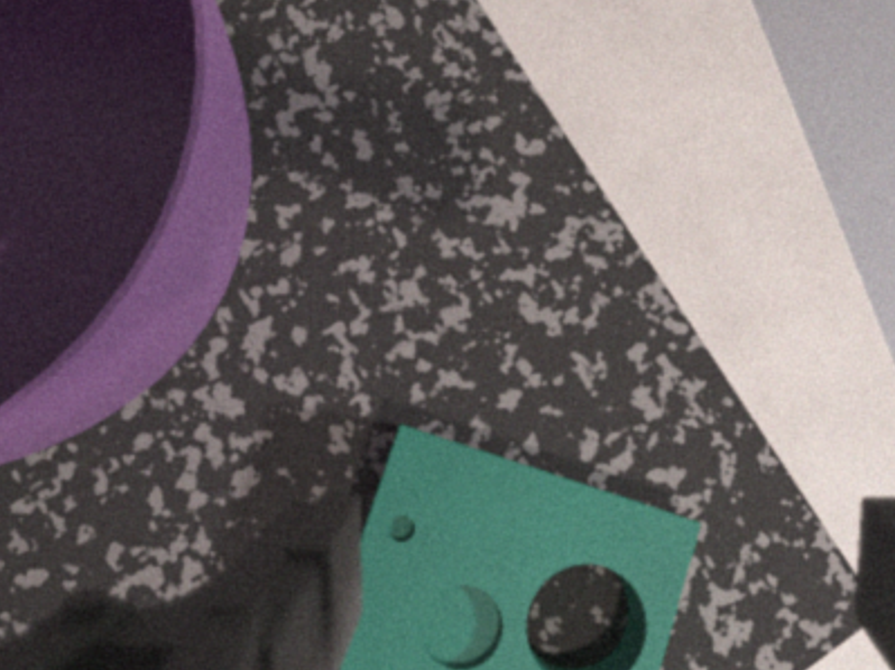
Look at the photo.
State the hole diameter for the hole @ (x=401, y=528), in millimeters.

10 mm.

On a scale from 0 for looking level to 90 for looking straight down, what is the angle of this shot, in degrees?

84°.

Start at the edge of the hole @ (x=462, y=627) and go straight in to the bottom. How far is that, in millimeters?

6 mm.

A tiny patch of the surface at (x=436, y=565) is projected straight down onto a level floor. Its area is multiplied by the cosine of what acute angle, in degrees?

0°.

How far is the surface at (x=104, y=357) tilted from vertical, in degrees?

1°.

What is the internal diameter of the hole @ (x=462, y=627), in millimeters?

30 mm.

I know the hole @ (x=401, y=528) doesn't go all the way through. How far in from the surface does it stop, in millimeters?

5 mm.

